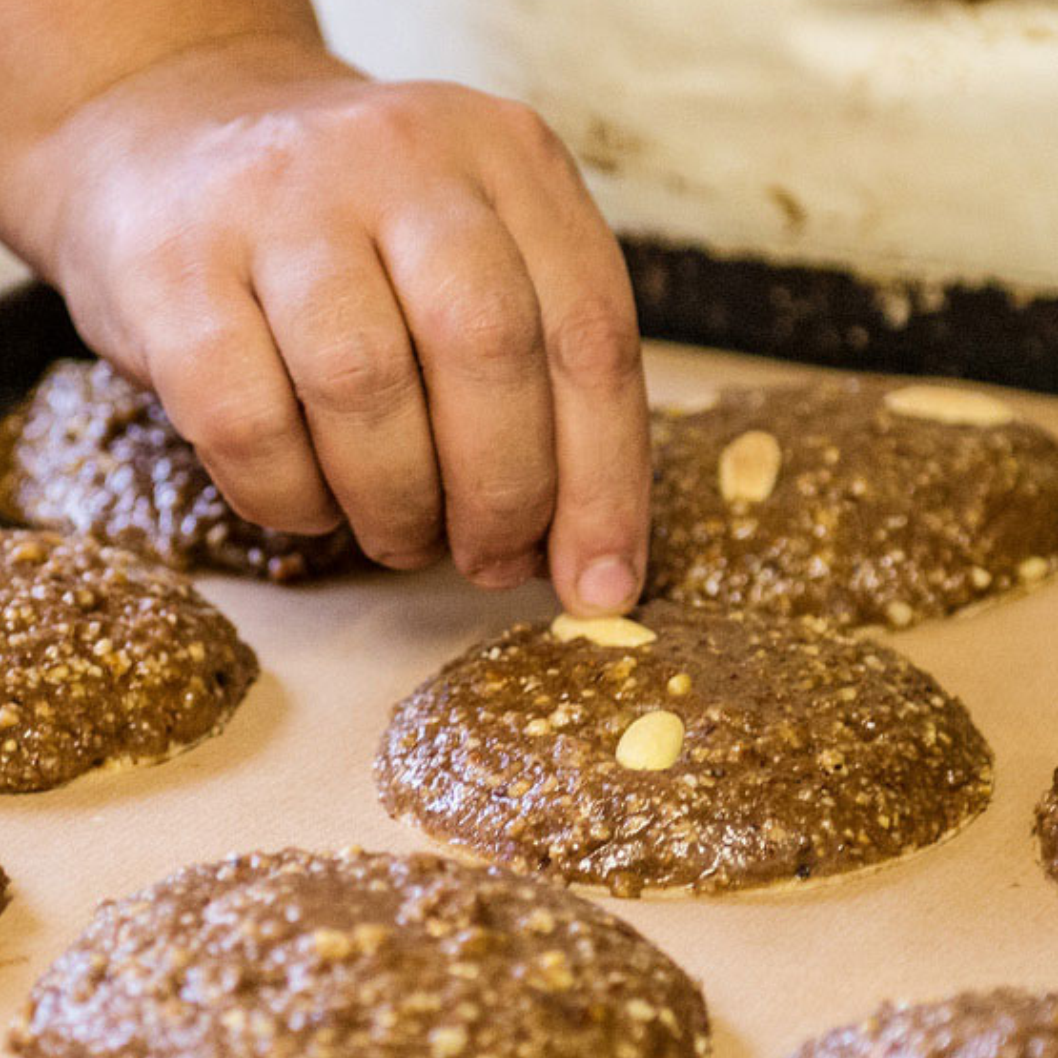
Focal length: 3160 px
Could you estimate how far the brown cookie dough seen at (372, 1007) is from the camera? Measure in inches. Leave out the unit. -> 16.2
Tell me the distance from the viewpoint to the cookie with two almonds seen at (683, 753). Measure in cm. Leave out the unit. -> 46.8
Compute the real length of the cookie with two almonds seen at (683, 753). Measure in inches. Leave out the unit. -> 3.6
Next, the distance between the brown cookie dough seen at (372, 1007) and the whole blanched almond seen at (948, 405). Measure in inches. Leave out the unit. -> 7.9
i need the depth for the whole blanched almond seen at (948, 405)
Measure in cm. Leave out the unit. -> 55.9
